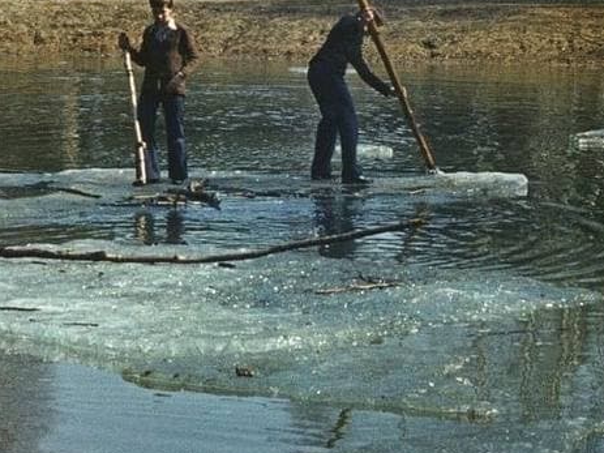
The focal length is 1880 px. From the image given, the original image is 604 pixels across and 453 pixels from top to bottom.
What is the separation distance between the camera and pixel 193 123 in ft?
80.2

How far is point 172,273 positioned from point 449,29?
28923 mm

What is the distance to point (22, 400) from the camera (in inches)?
356

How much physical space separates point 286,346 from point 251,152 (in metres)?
10.6

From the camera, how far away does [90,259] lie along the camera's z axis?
489 inches

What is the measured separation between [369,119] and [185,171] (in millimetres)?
9381

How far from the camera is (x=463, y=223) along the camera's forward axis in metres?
15.0

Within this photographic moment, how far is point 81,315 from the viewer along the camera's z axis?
35.7 feet

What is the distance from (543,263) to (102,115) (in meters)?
13.1

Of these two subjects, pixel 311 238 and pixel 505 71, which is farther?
pixel 505 71

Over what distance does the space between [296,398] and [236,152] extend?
38.3 ft

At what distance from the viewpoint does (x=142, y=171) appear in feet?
54.7

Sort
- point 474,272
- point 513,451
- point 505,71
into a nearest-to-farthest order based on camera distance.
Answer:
1. point 513,451
2. point 474,272
3. point 505,71

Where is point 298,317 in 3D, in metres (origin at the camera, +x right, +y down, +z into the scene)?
(-0.02, 0.52, 10.78)

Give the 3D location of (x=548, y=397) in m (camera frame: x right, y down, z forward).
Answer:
(1.18, 0.82, 9.10)

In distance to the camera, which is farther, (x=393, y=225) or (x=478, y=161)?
(x=478, y=161)

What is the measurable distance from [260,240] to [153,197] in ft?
7.59

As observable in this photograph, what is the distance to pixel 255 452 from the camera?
8.11m

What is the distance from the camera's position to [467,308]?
1116cm

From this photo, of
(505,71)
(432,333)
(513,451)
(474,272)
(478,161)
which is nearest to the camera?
(513,451)

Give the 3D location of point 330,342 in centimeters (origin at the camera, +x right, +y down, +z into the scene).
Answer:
(16, 63, 1026)

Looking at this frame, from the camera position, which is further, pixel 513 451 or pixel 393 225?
pixel 393 225

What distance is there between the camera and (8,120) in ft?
78.9
